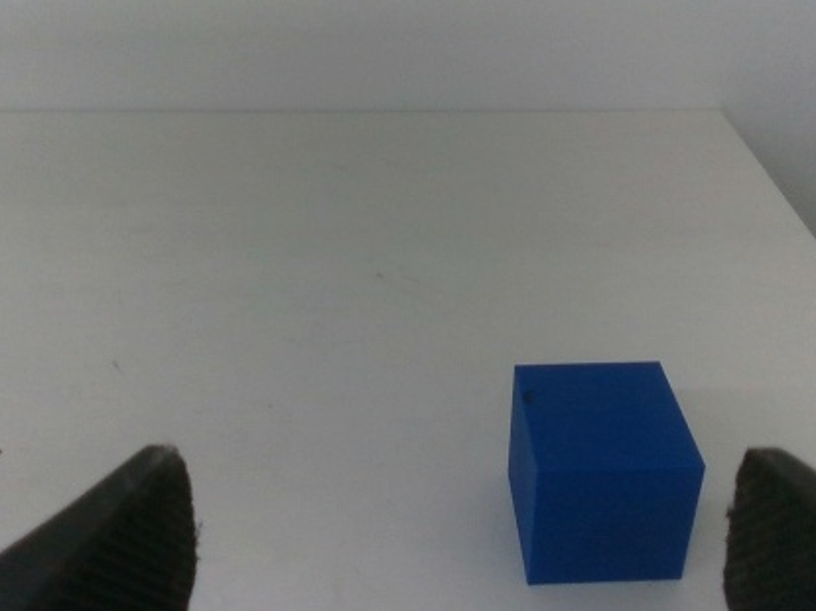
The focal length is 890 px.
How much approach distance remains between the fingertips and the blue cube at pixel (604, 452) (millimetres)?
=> 127 mm.
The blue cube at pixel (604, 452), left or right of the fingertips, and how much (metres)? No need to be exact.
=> Right: 0.05 m.
